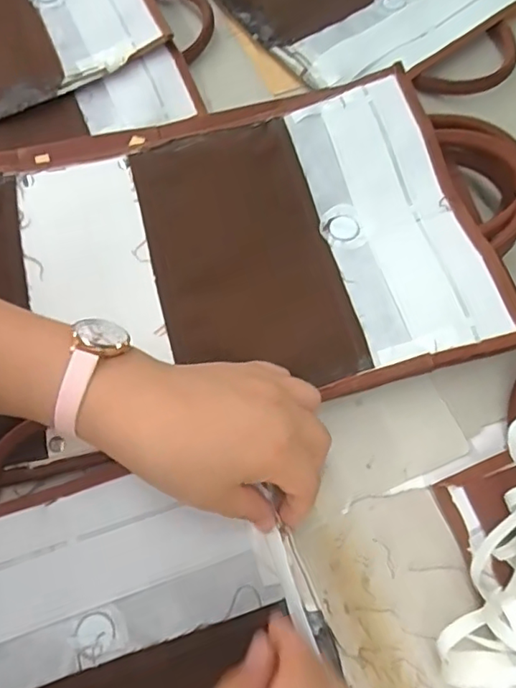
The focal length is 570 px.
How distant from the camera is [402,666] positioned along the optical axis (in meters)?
0.329

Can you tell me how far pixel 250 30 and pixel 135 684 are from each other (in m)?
0.508

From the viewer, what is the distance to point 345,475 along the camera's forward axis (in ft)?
1.197

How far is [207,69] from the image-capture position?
1.598ft

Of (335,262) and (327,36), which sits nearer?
(335,262)

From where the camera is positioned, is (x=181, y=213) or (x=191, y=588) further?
(x=181, y=213)

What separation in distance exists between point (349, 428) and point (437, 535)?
80 mm

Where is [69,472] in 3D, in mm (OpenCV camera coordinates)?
(-116, 79, 351)

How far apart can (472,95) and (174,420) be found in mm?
386

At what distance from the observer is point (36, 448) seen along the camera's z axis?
0.352 m

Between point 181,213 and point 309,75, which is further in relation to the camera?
point 309,75

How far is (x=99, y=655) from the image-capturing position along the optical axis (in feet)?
1.047

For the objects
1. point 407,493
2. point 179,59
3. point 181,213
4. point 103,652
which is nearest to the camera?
point 103,652

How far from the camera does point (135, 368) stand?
10.92 inches

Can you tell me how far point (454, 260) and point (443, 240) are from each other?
0.018 m

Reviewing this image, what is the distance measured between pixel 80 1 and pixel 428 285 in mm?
401

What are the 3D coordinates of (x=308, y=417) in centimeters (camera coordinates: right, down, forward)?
(2.8, 4.1, 32.0)

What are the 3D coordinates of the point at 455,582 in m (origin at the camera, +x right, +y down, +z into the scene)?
(0.115, 0.138, 0.343)

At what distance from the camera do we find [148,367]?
283 mm

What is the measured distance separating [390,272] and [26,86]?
0.331 m

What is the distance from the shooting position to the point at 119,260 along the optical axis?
39.9cm

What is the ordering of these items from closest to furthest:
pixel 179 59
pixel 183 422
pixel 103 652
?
pixel 183 422 < pixel 103 652 < pixel 179 59

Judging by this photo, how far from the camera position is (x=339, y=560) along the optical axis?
34.8 centimetres
